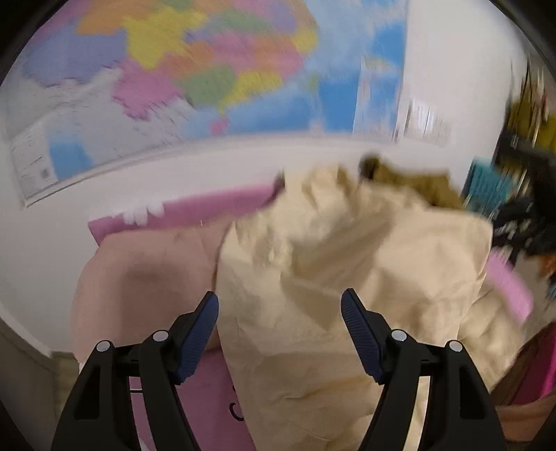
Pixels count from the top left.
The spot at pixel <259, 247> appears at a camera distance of 11.4 inches.
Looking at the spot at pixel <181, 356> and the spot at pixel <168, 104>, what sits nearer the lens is the spot at pixel <181, 356>.
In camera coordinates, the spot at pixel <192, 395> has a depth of 7.4 inches.
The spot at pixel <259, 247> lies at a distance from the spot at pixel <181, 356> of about 8.9 inches.
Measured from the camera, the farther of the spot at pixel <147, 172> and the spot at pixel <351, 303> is the spot at pixel <147, 172>.
